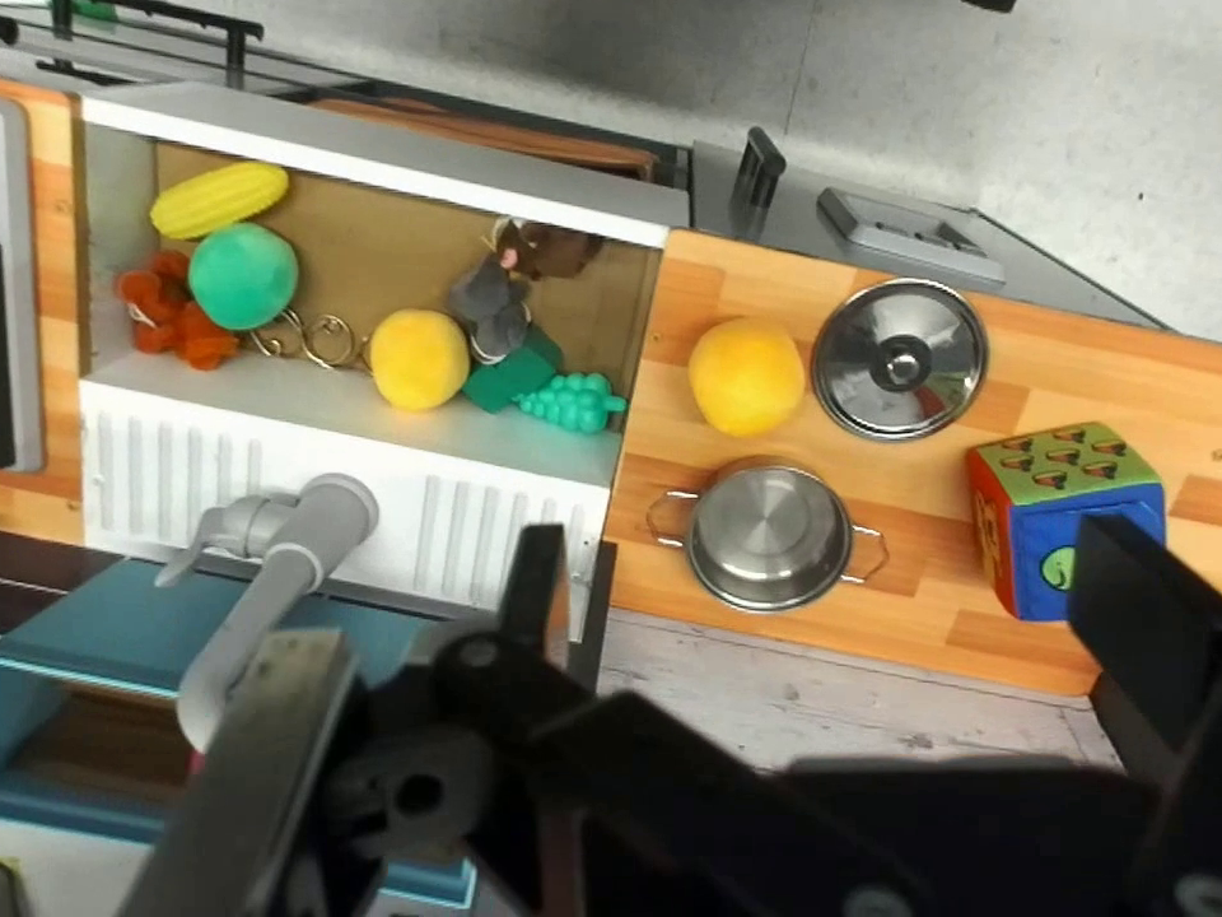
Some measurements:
> How wide is the yellow ball at pixel (744,358), so I know how far to open the claw? Give it in m. A rough figure will do.
0.06
> Give me the direct distance from the pot at pixel (766,543) to the yellow ball at pixel (744,358). Give it in m. A rough figure will do.
0.14
